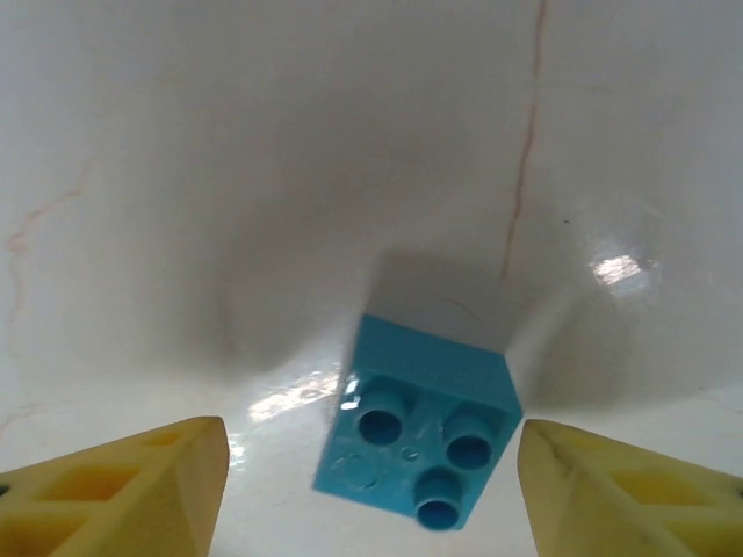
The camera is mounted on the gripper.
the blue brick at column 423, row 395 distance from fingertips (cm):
2.1
